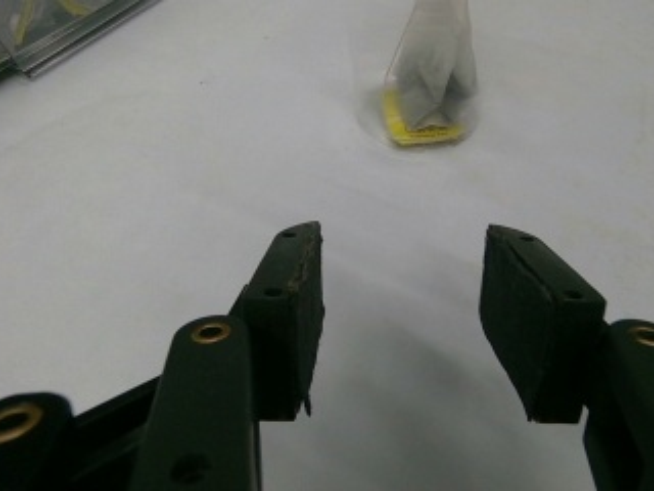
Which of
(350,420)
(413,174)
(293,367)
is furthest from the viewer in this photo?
(413,174)

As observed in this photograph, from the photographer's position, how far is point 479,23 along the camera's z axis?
0.217 metres

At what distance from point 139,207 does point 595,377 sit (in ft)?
0.487

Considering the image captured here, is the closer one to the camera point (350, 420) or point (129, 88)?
point (350, 420)

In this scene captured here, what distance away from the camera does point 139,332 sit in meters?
0.133

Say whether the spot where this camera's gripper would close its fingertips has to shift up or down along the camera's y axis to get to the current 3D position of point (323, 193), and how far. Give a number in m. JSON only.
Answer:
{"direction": "up", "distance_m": 0.025}

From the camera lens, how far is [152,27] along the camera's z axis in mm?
235

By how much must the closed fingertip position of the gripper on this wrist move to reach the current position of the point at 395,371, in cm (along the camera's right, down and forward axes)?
(-0.1, 2.7, 0.7)

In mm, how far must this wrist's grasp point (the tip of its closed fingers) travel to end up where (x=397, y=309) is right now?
22

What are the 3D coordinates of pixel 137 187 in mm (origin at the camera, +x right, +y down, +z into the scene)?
(-68, -21, 168)

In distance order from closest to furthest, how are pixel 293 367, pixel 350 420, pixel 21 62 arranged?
1. pixel 293 367
2. pixel 350 420
3. pixel 21 62

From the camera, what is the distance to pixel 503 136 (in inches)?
6.60

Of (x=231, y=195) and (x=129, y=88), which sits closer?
(x=231, y=195)

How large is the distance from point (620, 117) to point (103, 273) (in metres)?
0.199

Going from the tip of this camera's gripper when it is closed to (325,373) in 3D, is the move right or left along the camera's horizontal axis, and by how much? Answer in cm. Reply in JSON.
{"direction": "left", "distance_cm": 1.9}

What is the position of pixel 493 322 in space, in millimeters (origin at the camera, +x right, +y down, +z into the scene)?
(36, 16, 92)

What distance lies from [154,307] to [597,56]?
0.213m

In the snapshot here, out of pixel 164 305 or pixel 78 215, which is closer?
pixel 164 305

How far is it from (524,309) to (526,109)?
12.9 centimetres

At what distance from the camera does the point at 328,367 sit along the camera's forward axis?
121 mm

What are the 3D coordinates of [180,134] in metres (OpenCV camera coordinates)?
(-0.058, -0.045, 0.184)

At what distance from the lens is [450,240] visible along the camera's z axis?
142mm

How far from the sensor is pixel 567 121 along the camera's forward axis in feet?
0.555

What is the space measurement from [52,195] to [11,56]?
0.085 metres

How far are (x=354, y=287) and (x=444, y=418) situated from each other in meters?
0.045

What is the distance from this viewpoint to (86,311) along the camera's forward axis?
0.139 metres

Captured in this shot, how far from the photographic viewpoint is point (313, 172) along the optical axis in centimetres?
16.5
